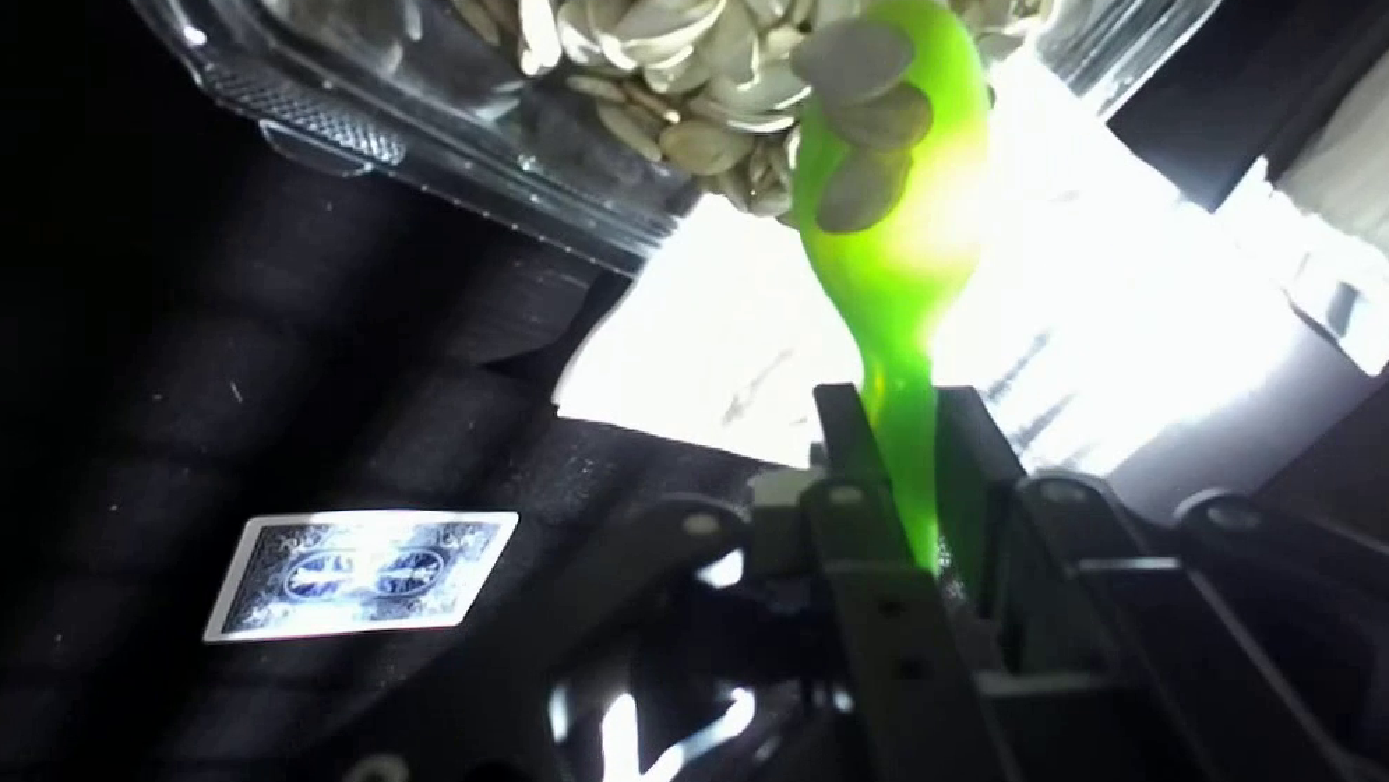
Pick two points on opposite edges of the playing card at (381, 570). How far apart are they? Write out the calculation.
Physical size ~ 9.4 cm
Endpoints: (224, 581), (496, 563)
Size in the image = sqrt((496 - 224)**2 + (581 - 563)**2) = 273 px
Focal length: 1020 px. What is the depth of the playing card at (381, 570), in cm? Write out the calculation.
Distance = focal length * physical size / size in the image = 1020 * 9.4 / 273 = 35.1 cm
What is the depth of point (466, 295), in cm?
28.9
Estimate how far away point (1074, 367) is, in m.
0.433
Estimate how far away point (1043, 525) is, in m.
0.120
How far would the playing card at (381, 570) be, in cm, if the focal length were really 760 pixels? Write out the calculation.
Distance = focal length * physical size / size in the image = 760 * 9.4 / 273 = 26.2 cm
